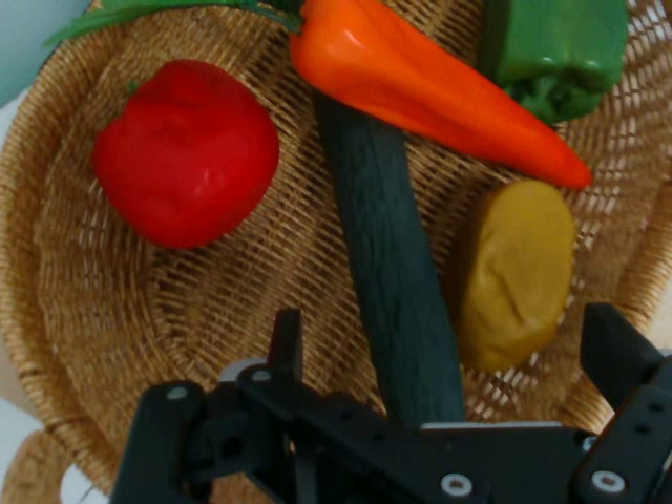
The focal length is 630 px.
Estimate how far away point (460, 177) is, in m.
0.344
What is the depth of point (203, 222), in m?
0.267
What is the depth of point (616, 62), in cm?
30.2
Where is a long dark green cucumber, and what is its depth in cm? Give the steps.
Location: (404, 312)
Edge pixels: (350, 267), (429, 247)
Apparent size = √((429 − 350)² + (267 − 247)²) = 81 px
True size ≈ 3.5 cm
Depth = focal length × true size ÷ apparent size = 630 × 3.5 ÷ 81 = 27.2 cm
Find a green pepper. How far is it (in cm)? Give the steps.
Location: (551, 53)
Edge pixels: (478, 61), (622, 61)
Apparent size = 622 − 478 = 144 px
True size ≈ 6.8 cm
Depth = focal length × true size ÷ apparent size = 630 × 6.8 ÷ 144 = 29.8 cm
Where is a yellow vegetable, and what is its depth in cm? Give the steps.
Location: (509, 270)
Edge pixels: (486, 371), (531, 181)
Apparent size = √((531 − 486)² + (371 − 181)²) = 195 px
True size ≈ 8.8 cm
Depth = focal length × true size ÷ apparent size = 630 × 8.8 ÷ 195 = 28.4 cm
